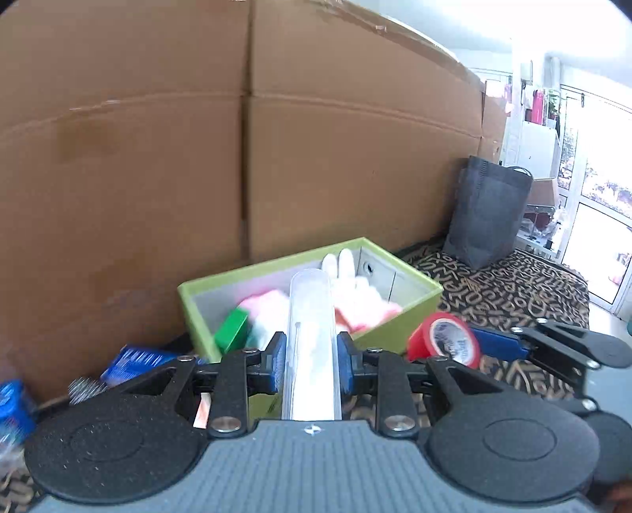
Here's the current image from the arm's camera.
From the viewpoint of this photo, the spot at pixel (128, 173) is 230 millimetres away.
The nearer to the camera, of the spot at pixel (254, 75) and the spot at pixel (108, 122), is the spot at pixel (108, 122).
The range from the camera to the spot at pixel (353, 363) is 103 millimetres.
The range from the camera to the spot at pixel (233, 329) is 299 millimetres.
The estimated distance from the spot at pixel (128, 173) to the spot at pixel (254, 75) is 166 millimetres.
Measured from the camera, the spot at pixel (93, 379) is 244 millimetres away.
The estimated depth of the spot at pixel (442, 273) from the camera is 562 millimetres.
